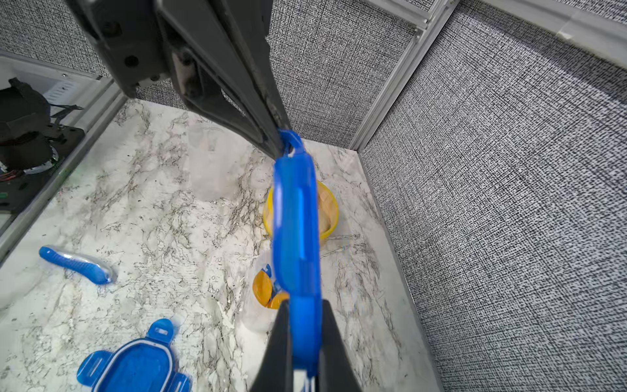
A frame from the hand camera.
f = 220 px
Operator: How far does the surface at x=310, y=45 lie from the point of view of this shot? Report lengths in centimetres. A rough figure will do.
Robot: It's 62 cm away.
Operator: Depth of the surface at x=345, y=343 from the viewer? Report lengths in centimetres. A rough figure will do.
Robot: 40 cm.
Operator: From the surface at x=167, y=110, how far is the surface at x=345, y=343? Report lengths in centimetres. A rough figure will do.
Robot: About 69 cm.
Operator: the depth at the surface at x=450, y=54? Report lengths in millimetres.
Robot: Roughly 567 mm.
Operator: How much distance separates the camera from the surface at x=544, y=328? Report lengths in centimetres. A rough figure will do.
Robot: The depth is 33 cm.
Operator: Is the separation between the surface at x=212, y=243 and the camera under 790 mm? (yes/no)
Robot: yes
